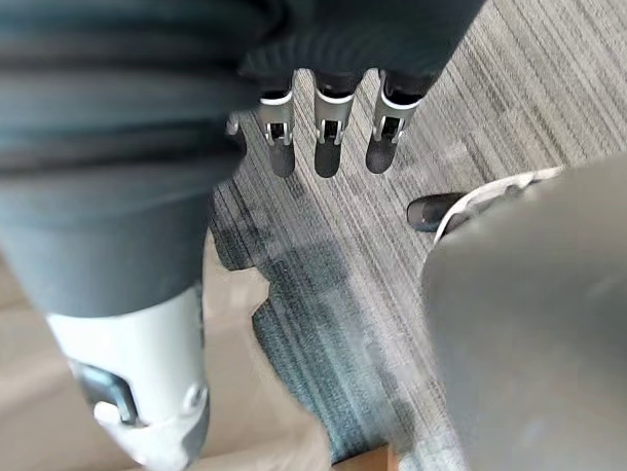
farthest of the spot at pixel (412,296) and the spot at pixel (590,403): The spot at pixel (412,296)
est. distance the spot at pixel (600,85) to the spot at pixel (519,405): 24.2 in
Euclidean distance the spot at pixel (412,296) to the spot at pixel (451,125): 12.0 in
